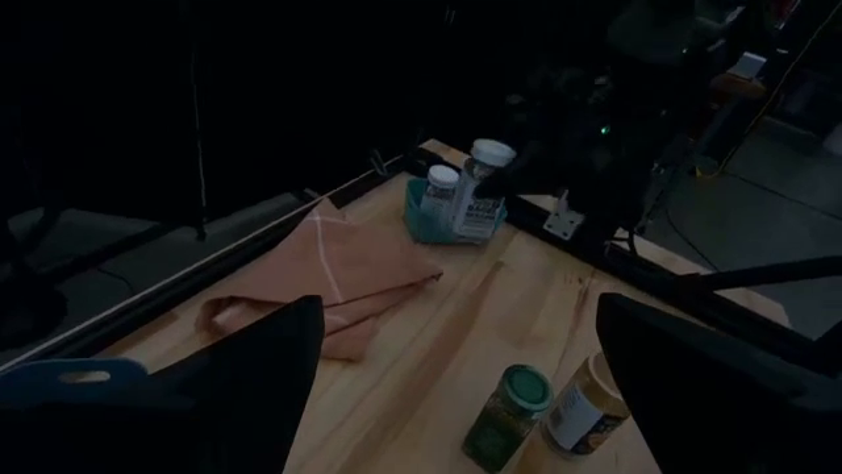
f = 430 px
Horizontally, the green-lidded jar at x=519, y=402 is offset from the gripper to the right.
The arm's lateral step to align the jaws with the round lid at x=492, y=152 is 5.7 cm right.
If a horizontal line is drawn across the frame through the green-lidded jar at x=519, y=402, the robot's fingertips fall above it.
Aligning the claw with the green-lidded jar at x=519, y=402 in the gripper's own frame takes 6.6 cm right and 18.4 cm down.
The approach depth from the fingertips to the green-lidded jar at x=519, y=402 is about 18.2 cm.
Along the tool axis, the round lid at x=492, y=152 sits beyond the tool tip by 33.3 cm.
